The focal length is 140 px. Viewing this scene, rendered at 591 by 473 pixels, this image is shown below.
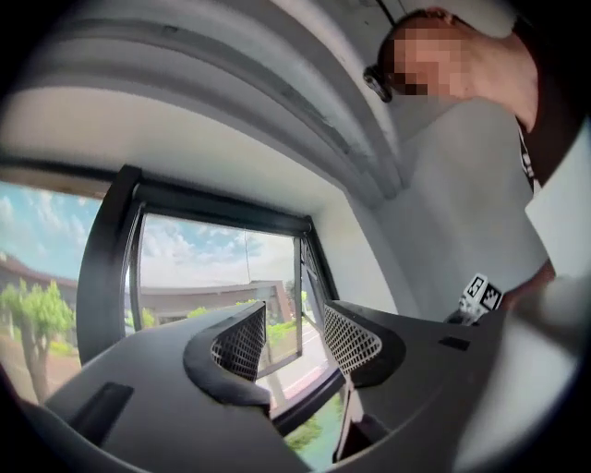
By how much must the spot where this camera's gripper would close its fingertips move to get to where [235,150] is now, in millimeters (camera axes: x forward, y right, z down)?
(254, -184, -310)

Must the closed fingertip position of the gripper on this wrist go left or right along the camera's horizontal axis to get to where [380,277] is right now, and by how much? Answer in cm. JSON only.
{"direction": "right", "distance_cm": 36.9}

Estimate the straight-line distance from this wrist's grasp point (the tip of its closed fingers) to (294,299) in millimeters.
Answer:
731

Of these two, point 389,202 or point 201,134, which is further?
point 389,202

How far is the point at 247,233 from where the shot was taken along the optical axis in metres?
0.558

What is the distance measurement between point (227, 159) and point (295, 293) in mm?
739

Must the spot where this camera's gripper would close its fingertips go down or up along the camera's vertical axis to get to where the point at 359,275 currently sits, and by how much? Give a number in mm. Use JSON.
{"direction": "down", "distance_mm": 140}

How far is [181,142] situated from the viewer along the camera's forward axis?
28.3 centimetres

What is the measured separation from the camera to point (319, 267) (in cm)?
73.7

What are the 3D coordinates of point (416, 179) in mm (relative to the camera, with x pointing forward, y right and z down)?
(1148, 1312, -594)

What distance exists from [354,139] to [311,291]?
879 mm

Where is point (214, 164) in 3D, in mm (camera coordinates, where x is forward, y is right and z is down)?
(386, -257, -227)

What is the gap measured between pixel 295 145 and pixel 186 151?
0.480 meters

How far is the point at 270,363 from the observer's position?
1.859ft

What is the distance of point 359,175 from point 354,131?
0.393 m

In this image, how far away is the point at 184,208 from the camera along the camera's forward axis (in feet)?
1.249

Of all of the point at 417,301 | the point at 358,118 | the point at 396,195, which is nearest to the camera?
the point at 358,118

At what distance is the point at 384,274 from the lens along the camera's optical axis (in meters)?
0.535

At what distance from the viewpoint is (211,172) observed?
406mm

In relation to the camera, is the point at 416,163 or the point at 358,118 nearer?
the point at 358,118

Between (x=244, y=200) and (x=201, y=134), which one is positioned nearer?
(x=201, y=134)

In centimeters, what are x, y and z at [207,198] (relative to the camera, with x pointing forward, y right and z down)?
(44.5, -31.3, -13.3)

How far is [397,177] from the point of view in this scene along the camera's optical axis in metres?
1.004

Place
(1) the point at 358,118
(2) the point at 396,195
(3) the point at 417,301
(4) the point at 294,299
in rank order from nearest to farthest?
(1) the point at 358,118 < (4) the point at 294,299 < (3) the point at 417,301 < (2) the point at 396,195

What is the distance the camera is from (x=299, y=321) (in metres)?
0.768

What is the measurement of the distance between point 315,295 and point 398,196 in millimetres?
1392

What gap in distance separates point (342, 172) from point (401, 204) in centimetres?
93.8
